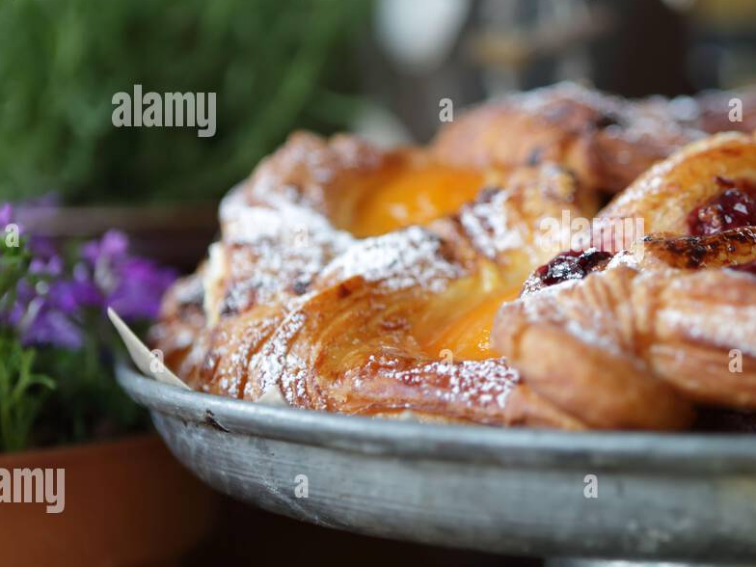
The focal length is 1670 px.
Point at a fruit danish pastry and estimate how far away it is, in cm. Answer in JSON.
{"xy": [365, 283], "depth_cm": 31.8}
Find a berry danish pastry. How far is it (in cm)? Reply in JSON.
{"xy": [597, 130], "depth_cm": 36.9}
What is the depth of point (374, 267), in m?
0.322
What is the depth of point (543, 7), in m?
0.550
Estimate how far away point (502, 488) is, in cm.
26.2
